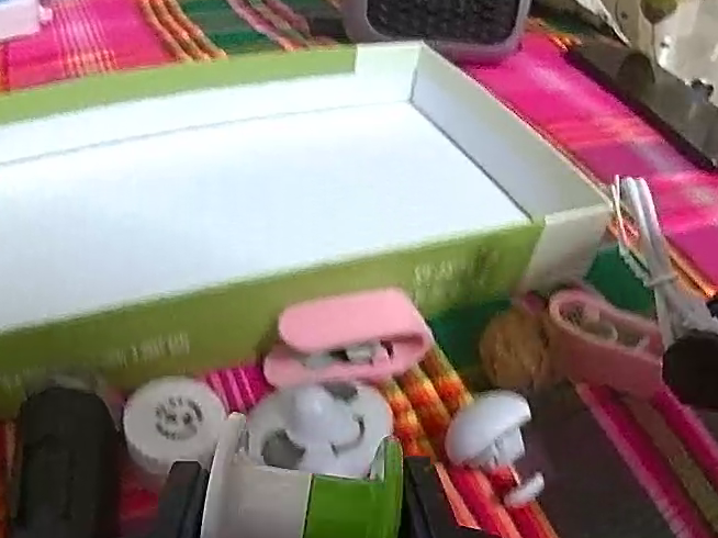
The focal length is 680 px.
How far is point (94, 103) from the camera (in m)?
0.28
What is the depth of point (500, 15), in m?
0.37
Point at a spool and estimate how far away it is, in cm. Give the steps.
Pixel: (258, 513)
Opposite edges: (204, 504), (398, 530)
Apparent size = sqrt((398 - 204)**2 + (530 - 504)**2) = 196 px
Physical size ~ 3.1 cm
Distance = focal length * physical size / apparent size = 680 * 3.1 / 196 = 10.8 cm
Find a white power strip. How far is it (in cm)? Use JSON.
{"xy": [2, 8], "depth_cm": 38.9}
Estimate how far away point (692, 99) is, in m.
0.39
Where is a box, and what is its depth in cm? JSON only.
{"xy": [131, 226], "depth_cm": 25.5}
